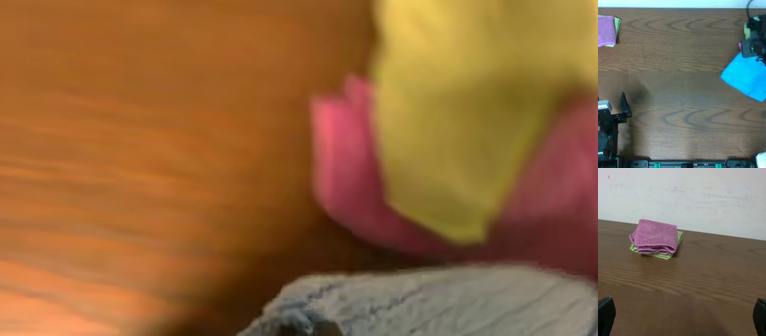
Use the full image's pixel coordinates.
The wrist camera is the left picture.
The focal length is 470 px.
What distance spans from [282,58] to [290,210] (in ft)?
0.308

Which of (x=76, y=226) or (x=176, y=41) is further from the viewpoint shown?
(x=176, y=41)

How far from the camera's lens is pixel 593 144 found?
25.1 centimetres

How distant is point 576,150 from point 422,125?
0.082 meters

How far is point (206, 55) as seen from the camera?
29.0cm

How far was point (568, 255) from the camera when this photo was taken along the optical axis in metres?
0.254

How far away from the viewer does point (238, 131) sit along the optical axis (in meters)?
0.284

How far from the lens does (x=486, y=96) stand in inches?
10.44

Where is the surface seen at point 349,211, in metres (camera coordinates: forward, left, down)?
(0.269, -0.029, 0.025)

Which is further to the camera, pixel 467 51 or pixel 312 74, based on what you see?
pixel 312 74

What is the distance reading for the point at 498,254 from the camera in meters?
0.260

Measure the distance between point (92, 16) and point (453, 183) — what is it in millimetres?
233

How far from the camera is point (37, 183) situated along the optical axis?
267mm

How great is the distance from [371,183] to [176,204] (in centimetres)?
11.3

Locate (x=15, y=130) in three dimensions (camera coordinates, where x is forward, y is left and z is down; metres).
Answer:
(0.271, 0.163, -0.022)

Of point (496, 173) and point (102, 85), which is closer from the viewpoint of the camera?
point (496, 173)

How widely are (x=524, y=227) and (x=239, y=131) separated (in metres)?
0.171

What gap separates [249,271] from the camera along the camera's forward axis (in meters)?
0.270

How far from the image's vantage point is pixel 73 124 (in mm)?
275

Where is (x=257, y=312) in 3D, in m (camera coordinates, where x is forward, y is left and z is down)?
(0.266, 0.023, 0.082)

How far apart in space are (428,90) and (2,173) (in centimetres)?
24.6
